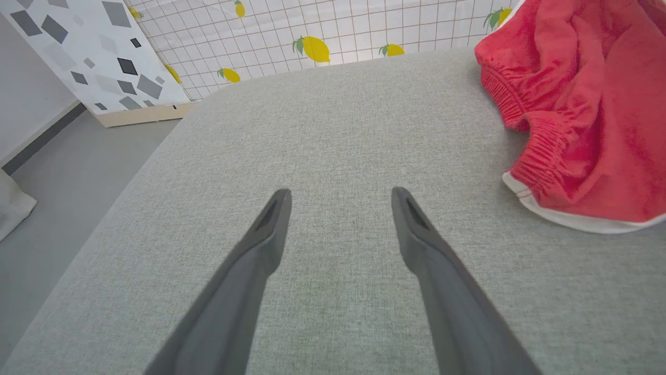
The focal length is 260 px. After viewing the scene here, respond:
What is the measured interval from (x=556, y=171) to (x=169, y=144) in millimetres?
390

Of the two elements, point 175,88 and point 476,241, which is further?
point 175,88

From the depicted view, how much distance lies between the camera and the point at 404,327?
0.441 feet

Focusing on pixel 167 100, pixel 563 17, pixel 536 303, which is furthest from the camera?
pixel 167 100

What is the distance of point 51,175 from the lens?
1.132 meters

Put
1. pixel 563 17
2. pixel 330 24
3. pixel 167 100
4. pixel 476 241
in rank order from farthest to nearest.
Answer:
1. pixel 167 100
2. pixel 330 24
3. pixel 563 17
4. pixel 476 241

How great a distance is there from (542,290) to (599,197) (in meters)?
0.059

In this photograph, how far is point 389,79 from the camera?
30.1 cm

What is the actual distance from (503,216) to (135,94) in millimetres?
1397

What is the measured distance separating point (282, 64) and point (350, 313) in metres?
0.919

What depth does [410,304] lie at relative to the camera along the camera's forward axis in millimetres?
140

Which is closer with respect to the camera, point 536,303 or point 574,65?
point 536,303

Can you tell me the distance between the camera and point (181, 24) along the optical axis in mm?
835

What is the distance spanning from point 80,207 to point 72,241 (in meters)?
0.164

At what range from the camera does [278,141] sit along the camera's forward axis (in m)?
0.261

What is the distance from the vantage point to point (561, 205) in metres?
0.137

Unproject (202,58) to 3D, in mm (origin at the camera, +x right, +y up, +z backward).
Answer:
(-476, 437, -920)

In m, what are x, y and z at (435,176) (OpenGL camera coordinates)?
(0.077, 0.001, -0.188)

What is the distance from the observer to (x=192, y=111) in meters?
0.393

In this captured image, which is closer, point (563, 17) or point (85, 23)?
point (563, 17)

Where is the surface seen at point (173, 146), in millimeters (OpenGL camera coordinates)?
(-204, 41, -323)

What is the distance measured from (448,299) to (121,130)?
5.357 ft

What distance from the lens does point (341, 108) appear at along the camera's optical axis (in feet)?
0.907
